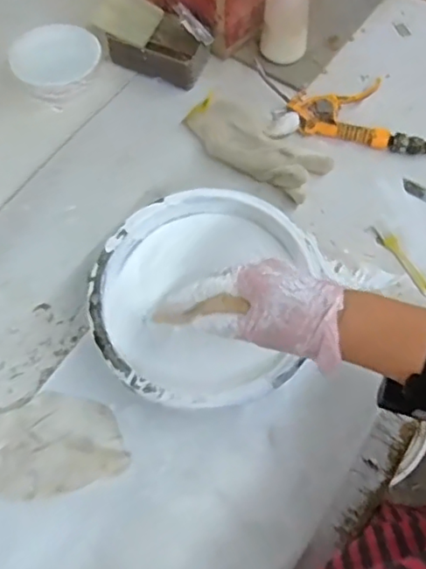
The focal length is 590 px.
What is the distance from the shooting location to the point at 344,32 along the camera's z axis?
81.8 centimetres

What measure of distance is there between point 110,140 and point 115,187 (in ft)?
0.226

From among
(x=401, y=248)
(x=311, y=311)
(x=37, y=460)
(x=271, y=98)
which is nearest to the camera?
(x=311, y=311)

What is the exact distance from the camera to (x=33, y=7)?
81.0 centimetres

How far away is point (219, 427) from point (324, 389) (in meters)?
0.112

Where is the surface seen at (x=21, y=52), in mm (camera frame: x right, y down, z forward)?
(-246, -298, 734)

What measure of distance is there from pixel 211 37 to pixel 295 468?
1.748 ft

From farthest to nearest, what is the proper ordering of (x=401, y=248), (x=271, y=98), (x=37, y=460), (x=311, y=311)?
(x=271, y=98) → (x=401, y=248) → (x=37, y=460) → (x=311, y=311)

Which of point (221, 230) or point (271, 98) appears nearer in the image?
point (221, 230)

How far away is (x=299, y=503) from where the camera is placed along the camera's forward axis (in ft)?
1.871

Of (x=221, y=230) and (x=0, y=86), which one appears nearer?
(x=221, y=230)

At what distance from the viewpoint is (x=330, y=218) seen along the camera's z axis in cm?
68.7

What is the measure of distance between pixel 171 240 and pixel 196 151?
17.4cm

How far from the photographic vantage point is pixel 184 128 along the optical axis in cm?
74.1

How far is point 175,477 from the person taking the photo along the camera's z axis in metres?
0.579

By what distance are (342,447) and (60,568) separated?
0.918ft

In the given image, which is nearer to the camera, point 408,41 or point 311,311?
point 311,311

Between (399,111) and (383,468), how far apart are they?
45.3cm

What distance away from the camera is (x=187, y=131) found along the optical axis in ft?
2.422

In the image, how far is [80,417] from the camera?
0.600m

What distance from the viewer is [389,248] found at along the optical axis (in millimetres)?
670

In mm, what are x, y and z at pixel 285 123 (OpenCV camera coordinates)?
(93, -207, 732)

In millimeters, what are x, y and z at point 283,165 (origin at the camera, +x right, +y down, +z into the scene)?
(83, -141, 673)
